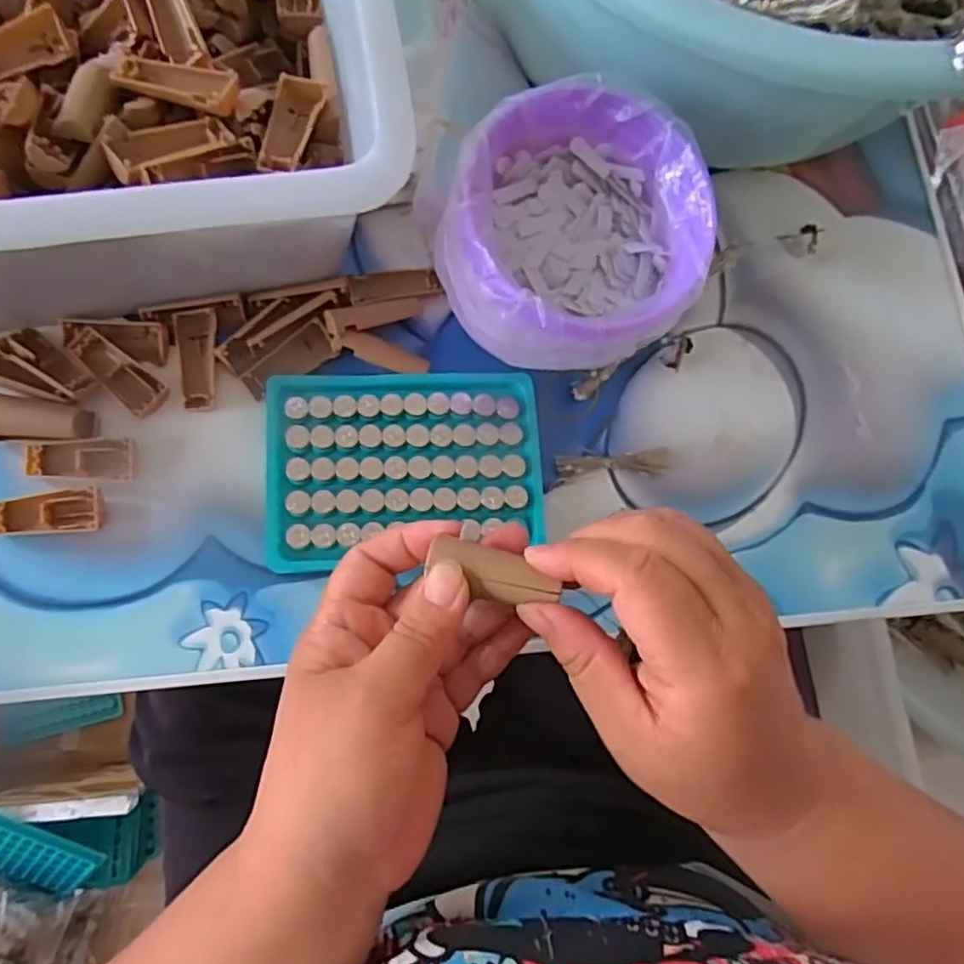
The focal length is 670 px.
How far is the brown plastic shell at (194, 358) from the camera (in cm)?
33.5
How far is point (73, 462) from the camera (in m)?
0.32
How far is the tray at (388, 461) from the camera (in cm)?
32.8
